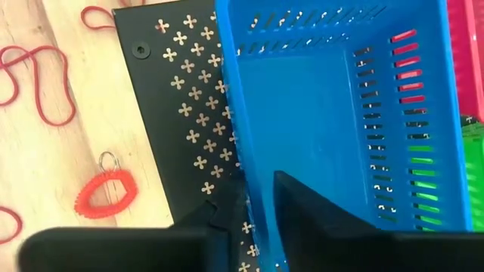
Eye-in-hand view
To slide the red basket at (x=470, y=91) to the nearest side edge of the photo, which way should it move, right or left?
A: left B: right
B: right

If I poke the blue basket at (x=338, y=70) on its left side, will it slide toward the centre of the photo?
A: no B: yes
A: no

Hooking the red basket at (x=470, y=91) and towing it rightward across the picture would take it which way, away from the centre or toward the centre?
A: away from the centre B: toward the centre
A: away from the centre

